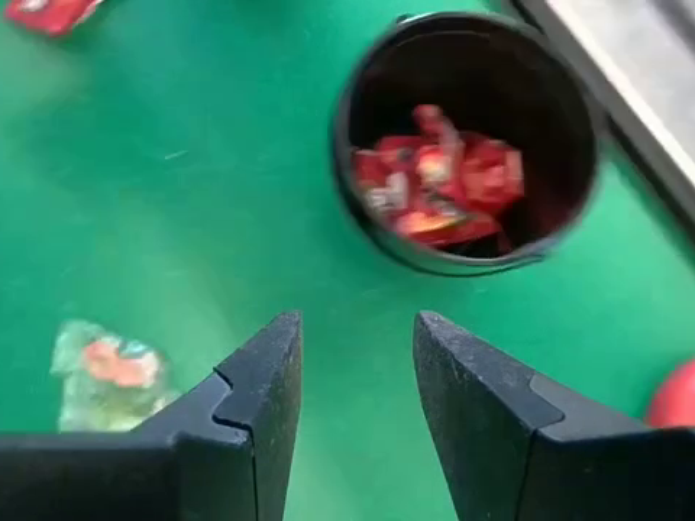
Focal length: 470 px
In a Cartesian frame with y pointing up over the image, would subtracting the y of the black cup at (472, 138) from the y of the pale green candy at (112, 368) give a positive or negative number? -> negative
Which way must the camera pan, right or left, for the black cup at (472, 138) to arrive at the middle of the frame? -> right
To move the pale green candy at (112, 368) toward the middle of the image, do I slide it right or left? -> right
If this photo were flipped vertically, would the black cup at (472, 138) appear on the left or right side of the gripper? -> right
